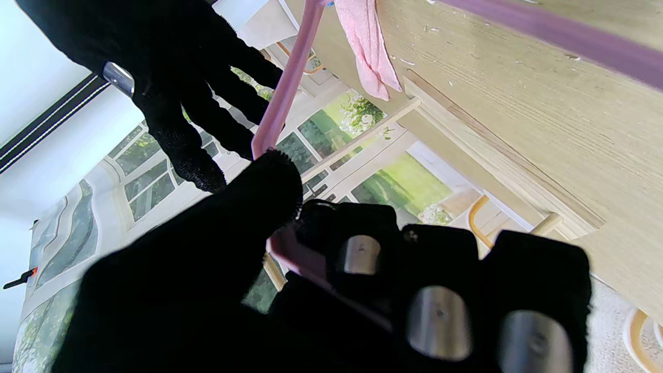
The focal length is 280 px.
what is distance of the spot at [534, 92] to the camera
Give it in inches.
10.5 in
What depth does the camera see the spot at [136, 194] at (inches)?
37.9 in
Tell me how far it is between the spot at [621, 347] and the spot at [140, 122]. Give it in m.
1.469 m
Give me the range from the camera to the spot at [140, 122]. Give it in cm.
109.7 cm
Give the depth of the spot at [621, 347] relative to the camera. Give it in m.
0.417 m
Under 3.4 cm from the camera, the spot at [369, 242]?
no
